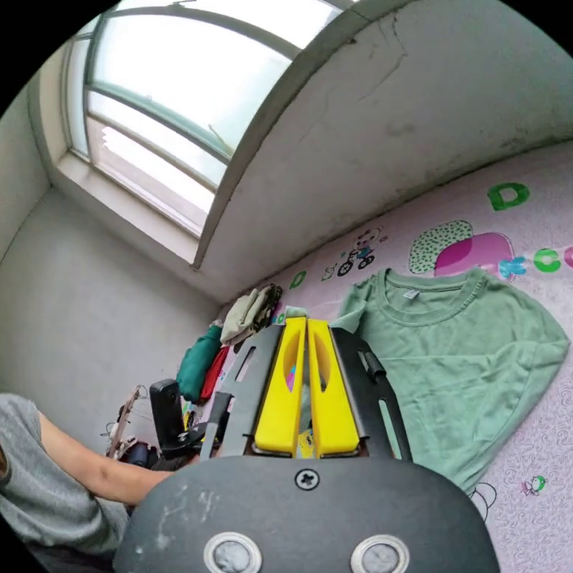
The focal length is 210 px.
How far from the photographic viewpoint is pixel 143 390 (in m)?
1.468

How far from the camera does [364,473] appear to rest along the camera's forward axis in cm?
3.6

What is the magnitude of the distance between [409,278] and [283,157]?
52.8 cm

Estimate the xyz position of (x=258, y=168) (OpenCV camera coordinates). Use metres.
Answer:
(-0.103, -0.412, 0.678)

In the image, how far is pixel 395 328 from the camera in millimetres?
326

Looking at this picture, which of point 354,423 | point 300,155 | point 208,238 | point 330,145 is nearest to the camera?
point 354,423

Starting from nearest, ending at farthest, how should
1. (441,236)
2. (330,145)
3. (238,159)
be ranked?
(441,236) < (330,145) < (238,159)

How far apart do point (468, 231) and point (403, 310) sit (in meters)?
0.206

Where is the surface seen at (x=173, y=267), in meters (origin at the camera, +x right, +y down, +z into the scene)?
(-1.087, -0.205, 1.869)

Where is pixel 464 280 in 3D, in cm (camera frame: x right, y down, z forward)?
(27.1, -2.0, 24.8)

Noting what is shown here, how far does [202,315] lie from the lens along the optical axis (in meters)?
2.151

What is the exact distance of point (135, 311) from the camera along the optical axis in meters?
1.812

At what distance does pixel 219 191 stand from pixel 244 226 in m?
0.208

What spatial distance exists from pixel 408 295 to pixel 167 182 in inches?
76.66

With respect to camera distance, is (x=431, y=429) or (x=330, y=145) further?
(x=330, y=145)

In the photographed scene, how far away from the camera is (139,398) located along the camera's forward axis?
1.411 metres

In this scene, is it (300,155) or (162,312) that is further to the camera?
(162,312)

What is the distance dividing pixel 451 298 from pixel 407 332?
91 millimetres

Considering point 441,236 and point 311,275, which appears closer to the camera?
point 441,236

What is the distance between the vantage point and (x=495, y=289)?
0.646 ft

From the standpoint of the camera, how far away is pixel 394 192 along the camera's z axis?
1.776ft

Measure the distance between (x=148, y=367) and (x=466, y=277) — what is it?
237.7 centimetres

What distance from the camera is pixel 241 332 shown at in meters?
0.774
